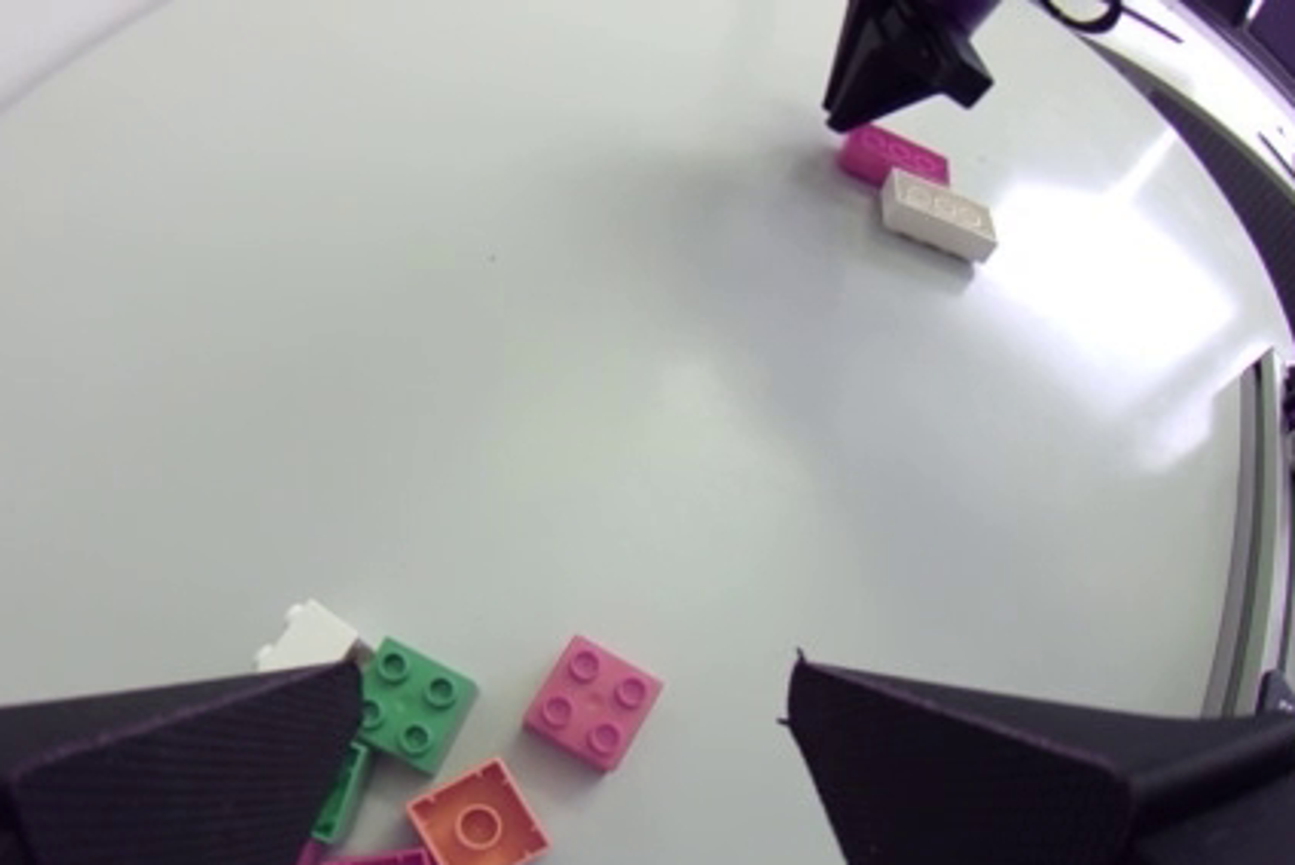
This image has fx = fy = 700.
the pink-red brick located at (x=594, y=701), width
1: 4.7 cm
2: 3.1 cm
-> 2
